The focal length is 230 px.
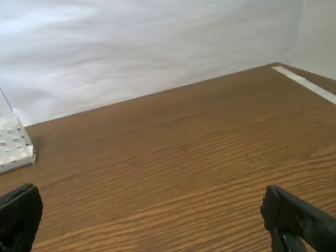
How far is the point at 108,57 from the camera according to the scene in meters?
0.57

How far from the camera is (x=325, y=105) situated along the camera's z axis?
0.49 metres

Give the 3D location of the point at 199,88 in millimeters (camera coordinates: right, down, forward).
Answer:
(87, -104, 647)

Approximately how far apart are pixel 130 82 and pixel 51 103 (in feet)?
0.70

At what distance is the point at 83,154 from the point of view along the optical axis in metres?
0.44

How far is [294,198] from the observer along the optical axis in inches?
3.39

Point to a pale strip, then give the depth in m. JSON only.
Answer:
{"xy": [325, 93], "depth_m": 0.537}

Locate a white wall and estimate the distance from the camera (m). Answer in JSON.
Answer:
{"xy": [137, 42], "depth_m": 0.575}

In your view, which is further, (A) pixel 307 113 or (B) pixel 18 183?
(A) pixel 307 113

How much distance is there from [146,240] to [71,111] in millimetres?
443

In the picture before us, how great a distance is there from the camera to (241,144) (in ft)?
1.36

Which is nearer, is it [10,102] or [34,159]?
[34,159]

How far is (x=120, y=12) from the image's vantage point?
0.53 metres

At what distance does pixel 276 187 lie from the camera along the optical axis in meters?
0.10

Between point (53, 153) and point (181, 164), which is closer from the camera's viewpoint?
point (181, 164)

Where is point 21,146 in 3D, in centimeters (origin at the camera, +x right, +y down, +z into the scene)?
(-28.4, 3.9, 42.2)

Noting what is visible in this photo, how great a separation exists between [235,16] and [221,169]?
454 millimetres

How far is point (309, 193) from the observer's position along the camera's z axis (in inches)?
12.25

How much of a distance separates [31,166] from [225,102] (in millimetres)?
444
